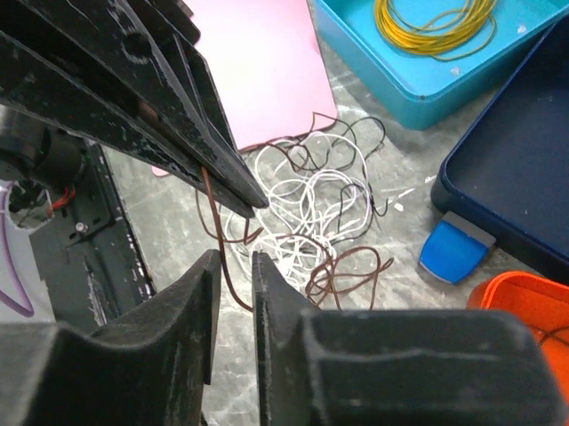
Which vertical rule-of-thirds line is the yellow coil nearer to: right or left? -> right
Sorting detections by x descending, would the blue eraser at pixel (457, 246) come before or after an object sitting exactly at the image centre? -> before
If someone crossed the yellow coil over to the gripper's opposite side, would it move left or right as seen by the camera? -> left
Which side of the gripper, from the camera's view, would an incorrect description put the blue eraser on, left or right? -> left
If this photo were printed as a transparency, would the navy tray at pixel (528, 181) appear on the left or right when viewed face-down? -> left
